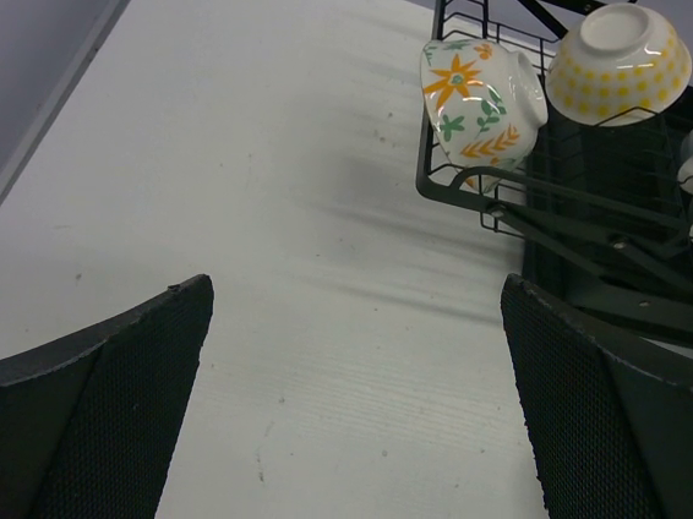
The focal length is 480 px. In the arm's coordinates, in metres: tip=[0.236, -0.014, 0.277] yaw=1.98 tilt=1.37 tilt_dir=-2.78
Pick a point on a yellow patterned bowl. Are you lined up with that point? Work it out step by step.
Yellow patterned bowl: at (623, 60)
Where the gripper would land if lowered vertically: (280, 424)
Gap right in the image: about 0.234 m
Gap up in the image: about 0.255 m
Image right, in the arm's axes = (cos(yaw), sin(yaw)) = (cos(1.98), sin(1.98)) = (-0.398, 0.917)
Image up, in the arm's axes = (-sin(yaw), cos(yaw)) = (-0.917, -0.398)
Move = gap right * image right + gap up * image up = 0.234 * (-0.398, 0.917) + 0.255 * (-0.917, -0.398) = (-0.327, 0.113) m
New position = tip + move = (0.236, -0.014) + (-0.327, 0.113) = (-0.091, 0.099) m
Distance to move = sqrt((-0.327)^2 + 0.113^2) = 0.346 m
Lined up (within 0.02 m)? 0.346 >= 0.02, so no
